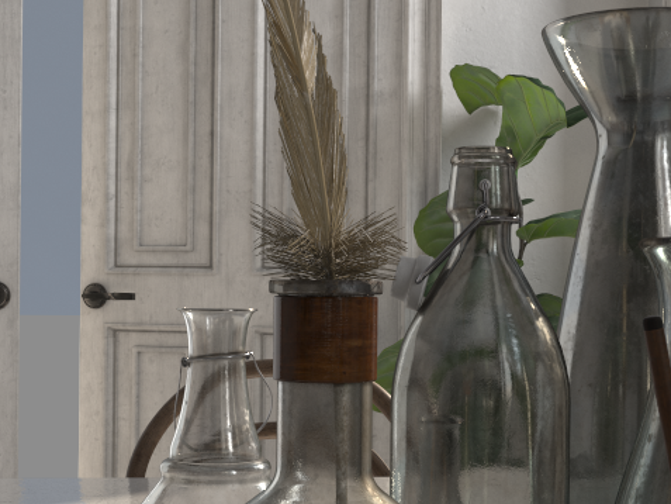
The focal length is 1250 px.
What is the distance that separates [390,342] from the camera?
3591 millimetres

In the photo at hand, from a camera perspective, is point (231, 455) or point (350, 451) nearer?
point (350, 451)

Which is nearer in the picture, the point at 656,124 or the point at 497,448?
the point at 497,448

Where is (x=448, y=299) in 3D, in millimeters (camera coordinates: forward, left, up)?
(577, -52, -22)

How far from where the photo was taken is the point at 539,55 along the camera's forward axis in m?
3.63

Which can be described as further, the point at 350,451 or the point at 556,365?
the point at 556,365

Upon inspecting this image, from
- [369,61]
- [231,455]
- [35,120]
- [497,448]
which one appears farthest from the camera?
[35,120]

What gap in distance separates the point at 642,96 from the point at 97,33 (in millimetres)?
3421

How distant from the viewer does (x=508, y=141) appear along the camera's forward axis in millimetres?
3232

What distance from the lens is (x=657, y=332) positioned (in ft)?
0.83

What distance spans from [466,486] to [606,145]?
9.3 inches

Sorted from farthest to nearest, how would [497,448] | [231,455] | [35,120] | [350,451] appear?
[35,120], [231,455], [497,448], [350,451]

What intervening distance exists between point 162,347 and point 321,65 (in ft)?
11.3

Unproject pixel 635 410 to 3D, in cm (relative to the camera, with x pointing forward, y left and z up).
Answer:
(65, -16, -8)

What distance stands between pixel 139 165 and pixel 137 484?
2.50m

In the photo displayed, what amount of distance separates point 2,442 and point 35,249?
41895 mm

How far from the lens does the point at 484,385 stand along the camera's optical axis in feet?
1.82

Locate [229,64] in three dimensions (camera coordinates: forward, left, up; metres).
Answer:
(3.78, 0.32, 0.56)

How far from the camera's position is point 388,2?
11.9 feet

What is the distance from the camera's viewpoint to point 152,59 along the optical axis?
12.7ft

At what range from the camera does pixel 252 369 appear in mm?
1670

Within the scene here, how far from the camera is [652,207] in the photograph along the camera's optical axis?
0.67 metres

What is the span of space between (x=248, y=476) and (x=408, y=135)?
281 centimetres
